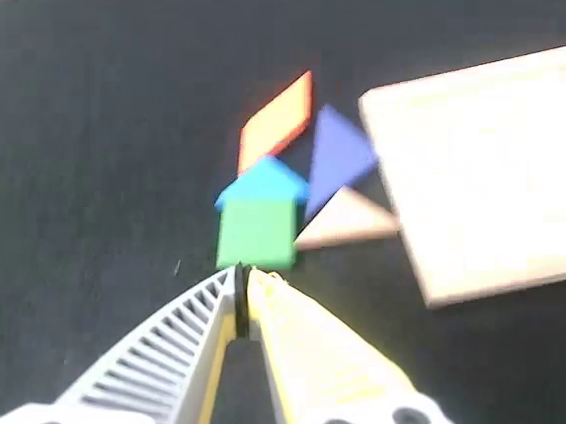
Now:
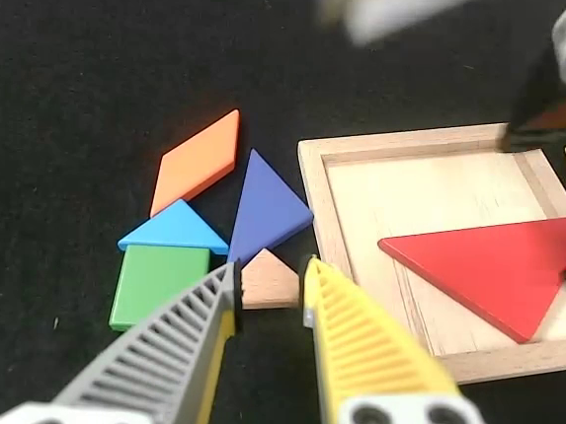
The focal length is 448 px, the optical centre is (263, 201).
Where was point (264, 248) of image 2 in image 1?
[343, 186]
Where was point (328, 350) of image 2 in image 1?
on the gripper
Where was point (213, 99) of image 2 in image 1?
[284, 65]
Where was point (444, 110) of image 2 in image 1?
[512, 41]
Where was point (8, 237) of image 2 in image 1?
[131, 202]
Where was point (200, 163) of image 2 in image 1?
[279, 122]
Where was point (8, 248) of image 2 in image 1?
[132, 211]
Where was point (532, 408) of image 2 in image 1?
out of view
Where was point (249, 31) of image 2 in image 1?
out of view
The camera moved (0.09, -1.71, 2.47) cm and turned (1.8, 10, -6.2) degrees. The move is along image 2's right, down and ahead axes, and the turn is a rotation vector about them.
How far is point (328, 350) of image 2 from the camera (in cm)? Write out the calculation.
In image 1: it moves with the camera, so can't triangulate
Depth ~ 10.1 cm
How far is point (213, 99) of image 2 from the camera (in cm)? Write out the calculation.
In image 1: (284, 65)
Lens distortion: small
Without the rotation = (284, 65) rotated by (-1.8, -10, 6.2) degrees = (220, 79)
Disparity in y = 79 - 99 = -20 px
Pixels from centre = 79 - 201 = -122 px
Depth = (focal length * move down - pixels from centre * move ahead) / disparity = (448 * (-1.71) - (-122) * 2.47) / (-20) = (-766.08 - (-301.34)) / (-20) = -464.74 / (-20) = 23.2 cm
